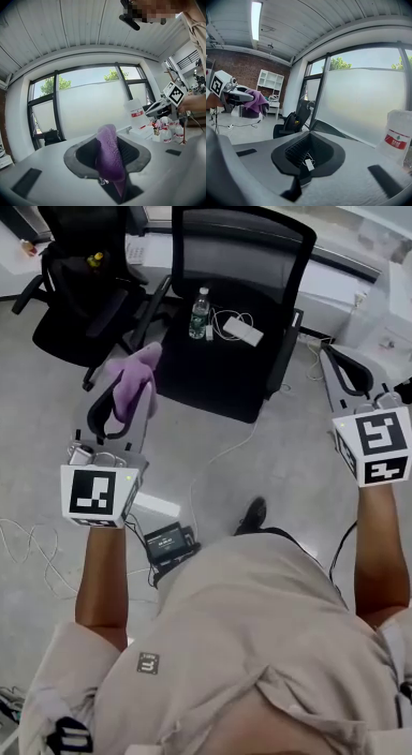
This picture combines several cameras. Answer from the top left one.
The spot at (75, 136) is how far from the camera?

1.14 m.

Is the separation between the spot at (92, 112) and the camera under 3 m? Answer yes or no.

Yes.

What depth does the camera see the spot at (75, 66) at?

1.44 m.

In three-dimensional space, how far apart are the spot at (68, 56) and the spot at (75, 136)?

1.83 m.

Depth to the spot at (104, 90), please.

1.45 m.

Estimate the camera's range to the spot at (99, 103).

1.37 m.

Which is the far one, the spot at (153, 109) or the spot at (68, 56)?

The spot at (68, 56).

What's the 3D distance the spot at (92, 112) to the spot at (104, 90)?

0.59 m.

